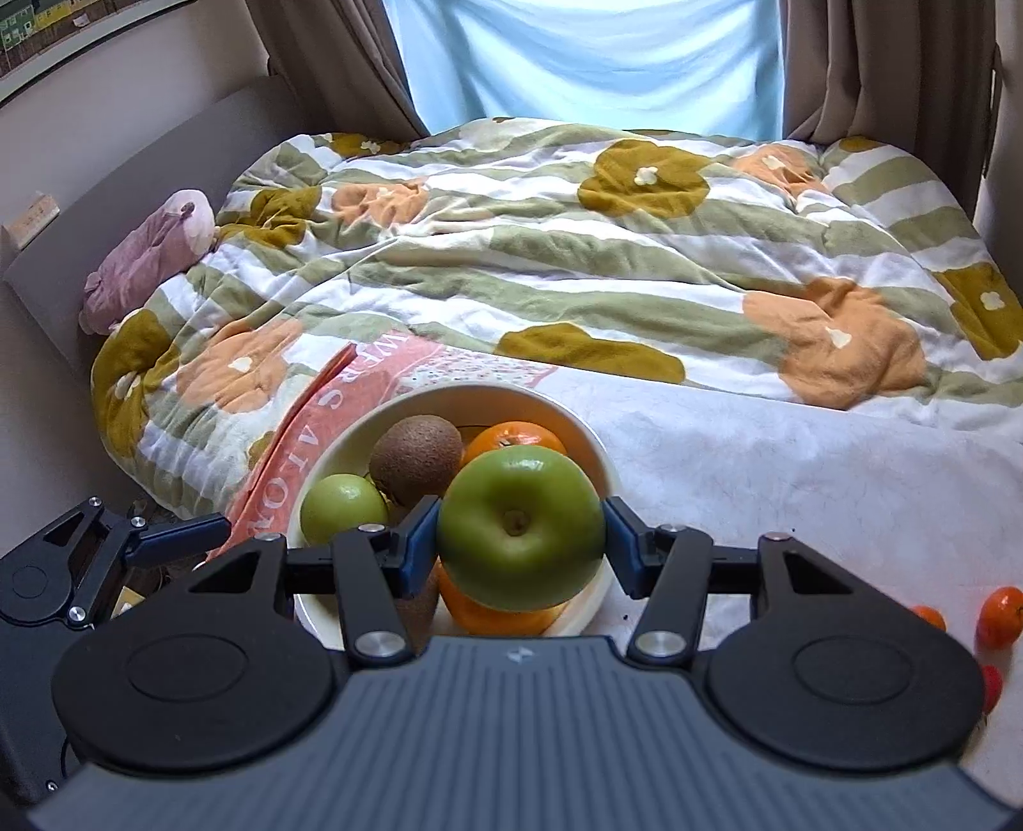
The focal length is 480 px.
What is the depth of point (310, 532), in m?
0.25
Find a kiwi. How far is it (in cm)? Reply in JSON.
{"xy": [413, 463], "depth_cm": 27.1}
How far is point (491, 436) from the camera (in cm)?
26.2
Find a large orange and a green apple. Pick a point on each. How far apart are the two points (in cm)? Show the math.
Large orange: pixel (531, 431), depth ≈ 26.3 cm
Green apple: pixel (520, 523), depth ≈ 11.9 cm
Offset across the image ≈ 1.4 cm
Depth offset = 26.3 - 11.9 = 14.4 cm
Straight-line distance = √(offset across the image² + depth offset²) = √(1.4² + 14.4²) = 14.5 cm
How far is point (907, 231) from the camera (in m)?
0.66
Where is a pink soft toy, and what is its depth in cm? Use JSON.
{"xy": [172, 240], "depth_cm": 80.3}
